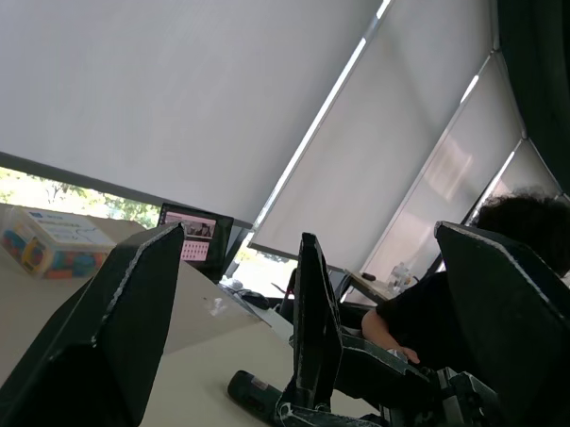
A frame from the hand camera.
What's the straight distance from point x=48, y=143 over to point x=89, y=225, in inches? Roughly is fine. Leave out the unit.
=> 11
Between point x=326, y=133 and point x=226, y=3, what's the distance, in inches? Roughly is fine. Leave out the unit.
=> 24
Given point x=48, y=29 and point x=89, y=225, return the one closer to the camera.
=> point x=89, y=225
